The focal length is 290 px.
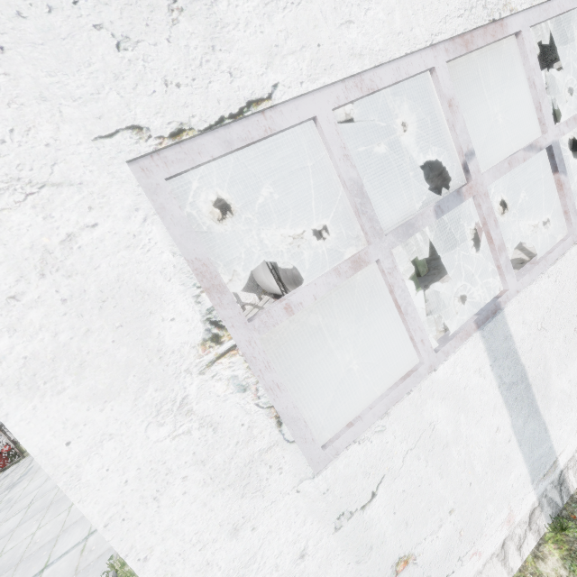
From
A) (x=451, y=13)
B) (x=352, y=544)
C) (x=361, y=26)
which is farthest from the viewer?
(x=451, y=13)

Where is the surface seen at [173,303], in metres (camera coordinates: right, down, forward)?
(-0.70, 0.09, 1.76)

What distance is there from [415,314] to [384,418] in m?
0.92

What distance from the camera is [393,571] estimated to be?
98.7 inches

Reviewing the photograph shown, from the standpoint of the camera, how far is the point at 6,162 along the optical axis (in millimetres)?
1447

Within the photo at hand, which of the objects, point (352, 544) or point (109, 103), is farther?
point (352, 544)

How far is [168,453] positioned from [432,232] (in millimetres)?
16189

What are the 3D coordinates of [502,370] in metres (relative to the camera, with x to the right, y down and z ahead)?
(2.18, 0.83, 2.94)

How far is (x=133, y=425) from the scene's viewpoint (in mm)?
1709

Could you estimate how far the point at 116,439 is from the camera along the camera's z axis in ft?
5.51

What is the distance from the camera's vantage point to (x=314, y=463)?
87.1 inches

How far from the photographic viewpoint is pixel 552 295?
320 cm

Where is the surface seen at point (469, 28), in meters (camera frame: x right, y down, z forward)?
(1.61, -2.32, 2.58)

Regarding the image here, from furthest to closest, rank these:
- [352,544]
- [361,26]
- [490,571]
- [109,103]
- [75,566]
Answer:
1. [75,566]
2. [490,571]
3. [352,544]
4. [361,26]
5. [109,103]

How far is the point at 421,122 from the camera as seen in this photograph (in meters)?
25.7

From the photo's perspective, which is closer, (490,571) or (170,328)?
(170,328)

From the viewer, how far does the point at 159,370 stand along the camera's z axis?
1748 millimetres

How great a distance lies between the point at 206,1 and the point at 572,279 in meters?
4.42

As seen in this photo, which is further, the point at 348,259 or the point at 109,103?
the point at 348,259

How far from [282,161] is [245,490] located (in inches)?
594

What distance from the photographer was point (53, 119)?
151cm

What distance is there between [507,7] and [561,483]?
5168 millimetres

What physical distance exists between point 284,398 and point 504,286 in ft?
8.52
